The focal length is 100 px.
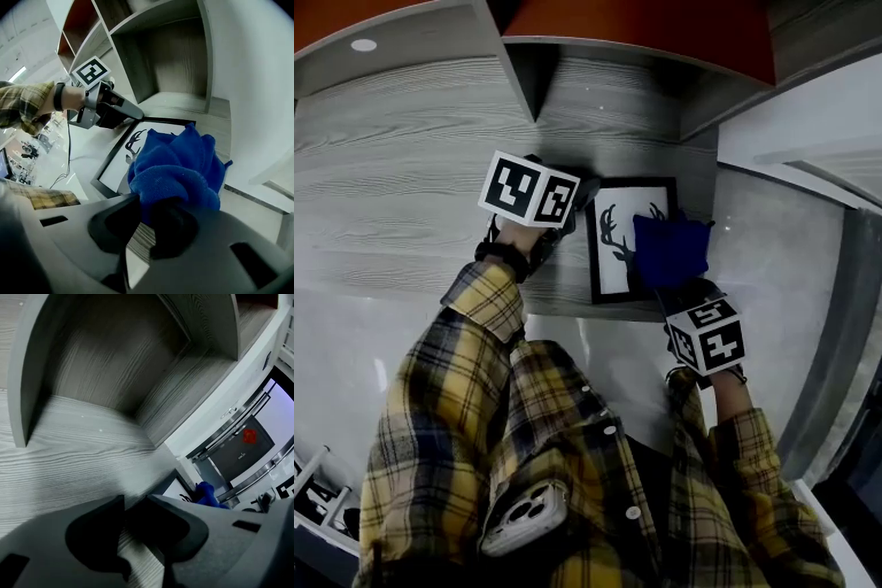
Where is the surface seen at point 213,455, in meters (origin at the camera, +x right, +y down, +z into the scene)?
(1.908, 0.393, 2.652)

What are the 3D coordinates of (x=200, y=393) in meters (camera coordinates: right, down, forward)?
(0.112, -0.100, 0.195)

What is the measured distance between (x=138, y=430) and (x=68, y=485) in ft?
0.672

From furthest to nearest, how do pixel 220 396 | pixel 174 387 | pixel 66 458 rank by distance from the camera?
pixel 220 396
pixel 174 387
pixel 66 458

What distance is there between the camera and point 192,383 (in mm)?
205

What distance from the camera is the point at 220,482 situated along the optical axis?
7.968 ft

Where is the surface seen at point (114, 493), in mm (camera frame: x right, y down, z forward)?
(-34, 57, 97)

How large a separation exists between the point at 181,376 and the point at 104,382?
175mm

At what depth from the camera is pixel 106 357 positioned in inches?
6.00

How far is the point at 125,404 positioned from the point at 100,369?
111mm

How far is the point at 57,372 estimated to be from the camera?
0.379ft

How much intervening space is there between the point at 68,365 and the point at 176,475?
292 mm

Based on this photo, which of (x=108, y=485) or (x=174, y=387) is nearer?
(x=108, y=485)

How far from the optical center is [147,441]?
0.797ft

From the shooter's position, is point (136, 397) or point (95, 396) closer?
point (95, 396)

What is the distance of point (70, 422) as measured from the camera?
0.125 m

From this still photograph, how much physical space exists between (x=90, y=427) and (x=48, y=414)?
6.7cm

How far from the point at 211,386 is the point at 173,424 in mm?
115

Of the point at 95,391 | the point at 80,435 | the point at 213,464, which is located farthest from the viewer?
the point at 213,464

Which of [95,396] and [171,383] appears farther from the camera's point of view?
[171,383]

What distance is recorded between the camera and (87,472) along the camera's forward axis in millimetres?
93

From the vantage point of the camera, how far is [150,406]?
0.888 ft

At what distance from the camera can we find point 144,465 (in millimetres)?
167
